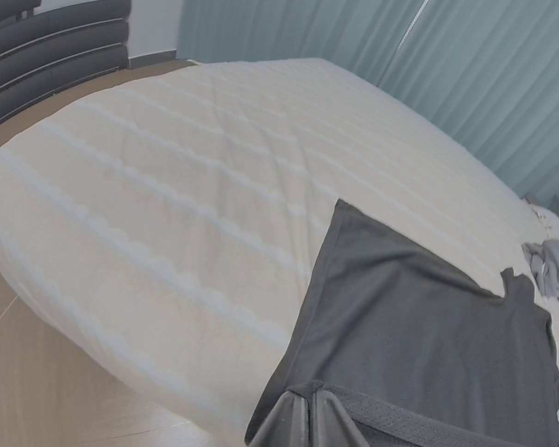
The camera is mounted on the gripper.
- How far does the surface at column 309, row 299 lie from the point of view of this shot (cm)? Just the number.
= 22.4
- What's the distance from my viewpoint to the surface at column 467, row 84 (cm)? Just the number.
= 111.2
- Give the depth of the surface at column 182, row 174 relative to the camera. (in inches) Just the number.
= 11.5
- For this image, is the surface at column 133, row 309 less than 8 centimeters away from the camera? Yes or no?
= No.
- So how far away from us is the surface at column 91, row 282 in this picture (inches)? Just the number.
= 7.2
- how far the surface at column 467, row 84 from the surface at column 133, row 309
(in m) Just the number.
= 1.798
